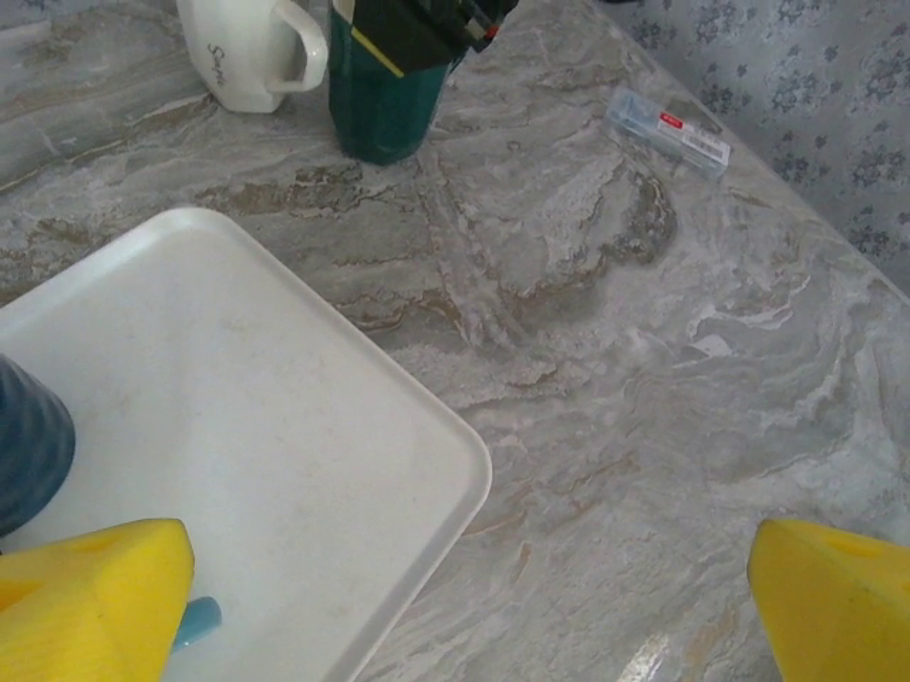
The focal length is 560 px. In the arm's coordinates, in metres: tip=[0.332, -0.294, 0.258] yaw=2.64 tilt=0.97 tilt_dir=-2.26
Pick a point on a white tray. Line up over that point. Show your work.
White tray: at (285, 426)
Where the gripper would land: (352, 614)
Gap right in the picture ≈ -0.048 m
Gap up in the picture ≈ 0.098 m
Picture right, in the arm's axes = (cos(yaw), sin(yaw)) = (cos(2.64), sin(2.64)) = (-0.877, 0.481)
Picture up, in the arm's axes = (-sin(yaw), cos(yaw)) = (-0.481, -0.877)
Move = gap right * picture right + gap up * picture up = -0.048 * (-0.877, 0.481) + 0.098 * (-0.481, -0.877) = (-0.005, -0.109) m
Goal = tip + move = (0.332, -0.294) + (-0.005, -0.109) = (0.327, -0.403) m
Distance to move = sqrt((-0.005)^2 + (-0.109)^2) = 0.109 m
Lined up before moving (within 0.02 m)? 0.109 >= 0.02, so no
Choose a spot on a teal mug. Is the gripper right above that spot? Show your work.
Teal mug: at (384, 107)
Where the gripper would land: (352, 614)
Gap right in the picture ≈ -0.014 m, after correcting for the viewing angle (in raw pixels, the point is right of the landing spot)
Gap up in the picture ≈ 0.294 m
Picture right, in the arm's axes = (cos(yaw), sin(yaw)) = (cos(2.64), sin(2.64)) = (-0.877, 0.481)
Picture up, in the arm's axes = (-sin(yaw), cos(yaw)) = (-0.481, -0.877)
Move = gap right * picture right + gap up * picture up = -0.014 * (-0.877, 0.481) + 0.294 * (-0.481, -0.877) = (-0.129, -0.265) m
Goal = tip + move = (0.332, -0.294) + (-0.129, -0.265) = (0.203, -0.559) m
Distance to move = sqrt((-0.129)^2 + (-0.265)^2) = 0.295 m
Lined up (within 0.02 m)? 0.295 >= 0.02, so no
